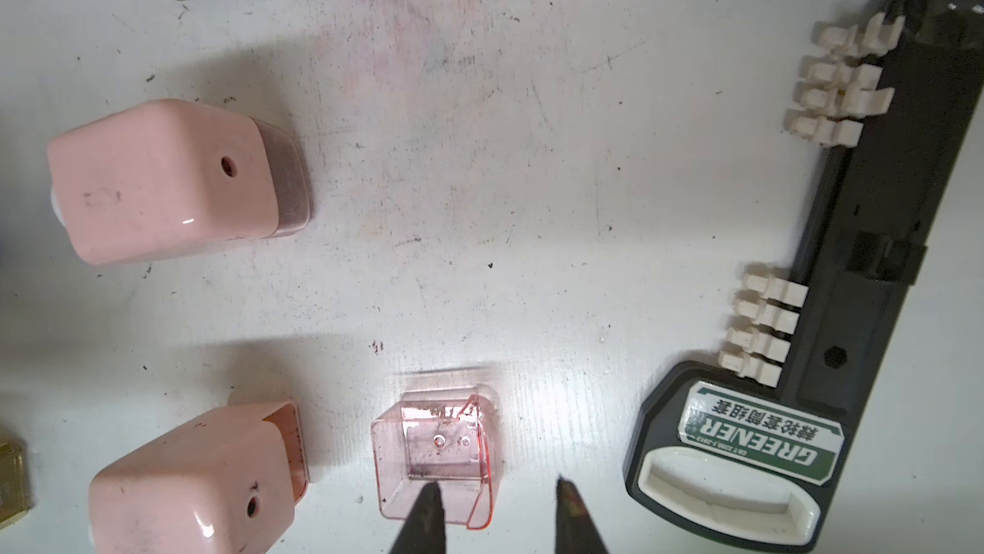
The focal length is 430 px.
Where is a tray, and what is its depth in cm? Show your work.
Location: (439, 462)
Endpoints: (375, 463), (499, 457)
Size in pixels = sqrt((499 - 375)^2 + (463 - 457)^2) = 124 px
True size ≈ 7.0 cm
Depth = focal length * true size / size in pixels = 430 * 7.0 / 124 = 24.3 cm
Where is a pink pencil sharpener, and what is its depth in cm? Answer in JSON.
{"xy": [192, 508], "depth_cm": 18.0}
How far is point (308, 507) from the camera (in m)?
0.259
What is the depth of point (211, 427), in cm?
22.2
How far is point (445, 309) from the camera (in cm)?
23.9
